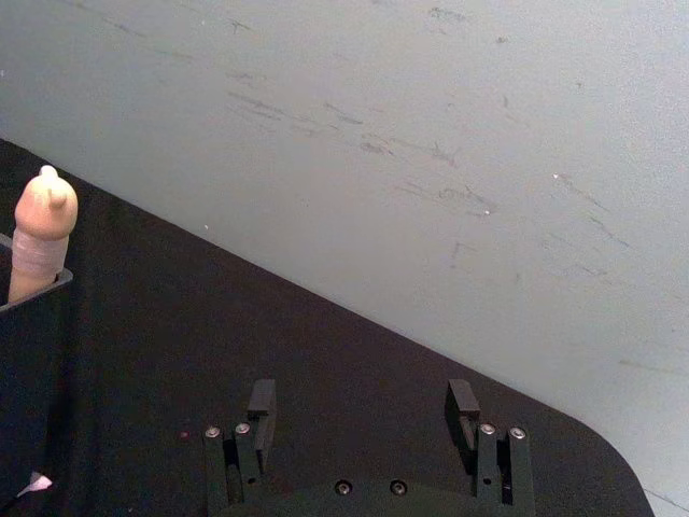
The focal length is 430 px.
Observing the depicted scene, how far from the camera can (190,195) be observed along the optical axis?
464 millimetres

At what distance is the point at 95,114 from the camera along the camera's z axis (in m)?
0.462

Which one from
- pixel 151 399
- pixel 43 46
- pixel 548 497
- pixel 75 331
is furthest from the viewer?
pixel 43 46

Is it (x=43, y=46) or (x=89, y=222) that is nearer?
(x=89, y=222)

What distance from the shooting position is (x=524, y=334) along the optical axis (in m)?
0.415

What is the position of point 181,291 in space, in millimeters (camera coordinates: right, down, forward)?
(-142, 29, 375)

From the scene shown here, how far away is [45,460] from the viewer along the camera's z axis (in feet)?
0.738

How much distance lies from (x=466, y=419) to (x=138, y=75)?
0.452m

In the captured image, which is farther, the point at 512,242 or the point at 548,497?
the point at 512,242

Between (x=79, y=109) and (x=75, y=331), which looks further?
(x=79, y=109)

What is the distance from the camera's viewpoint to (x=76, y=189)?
0.462 meters

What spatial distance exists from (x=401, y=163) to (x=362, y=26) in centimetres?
12.0

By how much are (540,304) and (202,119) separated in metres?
0.379

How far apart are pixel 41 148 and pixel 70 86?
9.2 cm

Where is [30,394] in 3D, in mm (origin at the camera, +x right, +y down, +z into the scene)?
(-125, 55, 169)

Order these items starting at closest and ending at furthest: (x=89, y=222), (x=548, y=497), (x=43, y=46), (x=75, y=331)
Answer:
1. (x=75, y=331)
2. (x=548, y=497)
3. (x=89, y=222)
4. (x=43, y=46)

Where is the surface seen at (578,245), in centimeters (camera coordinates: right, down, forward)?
(20.9, -1.2, 37.3)

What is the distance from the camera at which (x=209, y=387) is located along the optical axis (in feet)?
0.978

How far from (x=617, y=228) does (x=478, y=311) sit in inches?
5.54

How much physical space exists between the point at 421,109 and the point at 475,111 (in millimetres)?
45

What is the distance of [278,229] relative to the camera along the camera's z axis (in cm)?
44.8

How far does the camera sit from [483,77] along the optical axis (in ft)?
1.136

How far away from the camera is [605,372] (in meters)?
0.408
